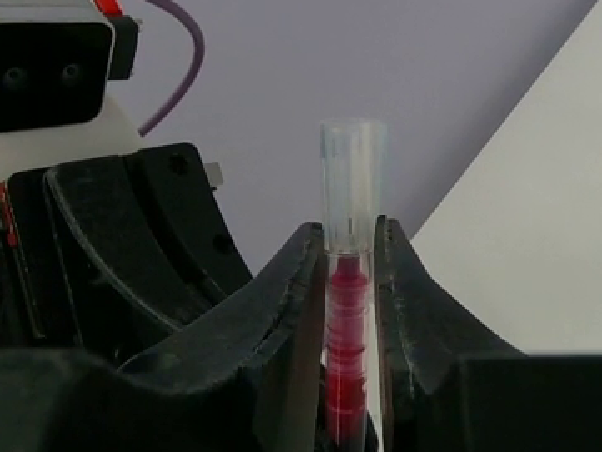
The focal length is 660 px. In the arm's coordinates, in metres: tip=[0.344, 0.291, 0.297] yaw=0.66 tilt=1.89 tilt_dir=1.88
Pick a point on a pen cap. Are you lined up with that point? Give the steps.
Pen cap: at (351, 142)
Going straight down, the gripper lands at: (352, 236)
Error right in the image ≈ 0.015 m
Error up in the image ≈ 0.003 m
Image right, in the arm's axes = (cos(yaw), sin(yaw)) = (cos(0.66), sin(0.66)) = (0.790, 0.613)
Image up, in the arm's axes = (-sin(yaw), cos(yaw)) = (-0.613, 0.790)
Move = error right × image right + error up × image up = 0.015 × (0.790, 0.613) + 0.003 × (-0.613, 0.790) = (0.010, 0.012) m
Goal = tip + move = (0.344, 0.291) + (0.010, 0.012) = (0.354, 0.303) m
Length of the move = √(0.010² + 0.012²) = 0.016 m
Lined up (within 0.02 m)? 0.016 < 0.02, so yes
